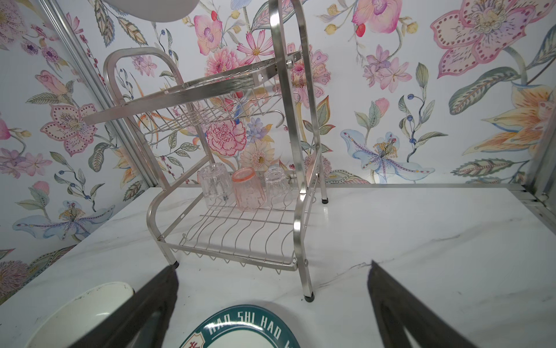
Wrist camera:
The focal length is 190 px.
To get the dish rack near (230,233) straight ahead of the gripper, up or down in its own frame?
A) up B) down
B
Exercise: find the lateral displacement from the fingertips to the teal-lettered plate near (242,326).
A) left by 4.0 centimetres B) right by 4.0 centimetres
A
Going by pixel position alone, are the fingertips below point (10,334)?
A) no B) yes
A
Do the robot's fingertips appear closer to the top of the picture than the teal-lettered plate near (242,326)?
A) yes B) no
A
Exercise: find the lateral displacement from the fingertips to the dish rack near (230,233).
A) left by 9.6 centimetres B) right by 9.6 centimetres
A
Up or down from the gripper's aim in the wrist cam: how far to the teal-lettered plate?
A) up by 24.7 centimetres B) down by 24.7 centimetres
B
